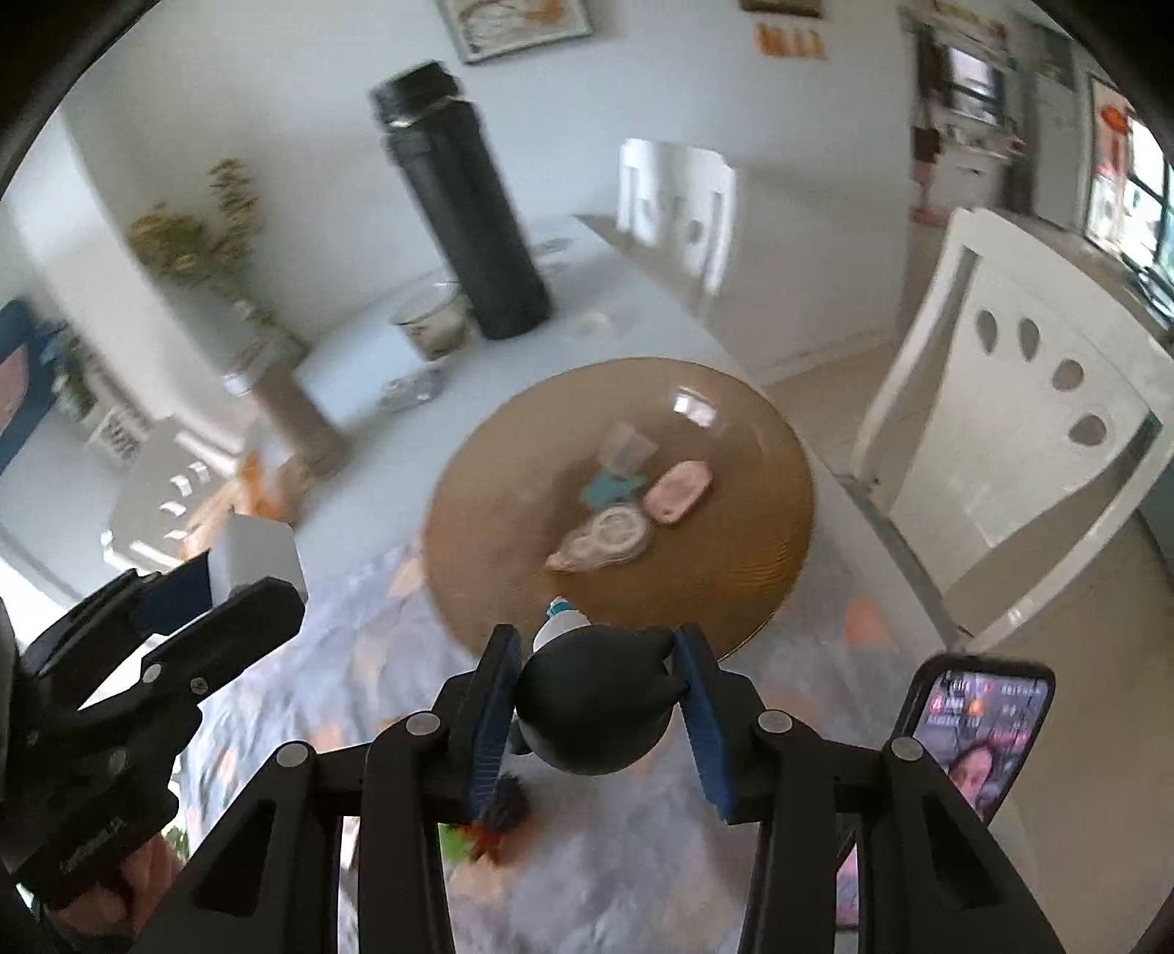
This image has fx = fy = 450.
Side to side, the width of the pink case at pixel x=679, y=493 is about 4 cm.
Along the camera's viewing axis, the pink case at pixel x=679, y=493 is 34 cm out.
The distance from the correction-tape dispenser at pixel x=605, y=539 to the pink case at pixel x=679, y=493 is 7 cm.
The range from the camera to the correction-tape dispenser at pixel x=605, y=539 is 34 cm.
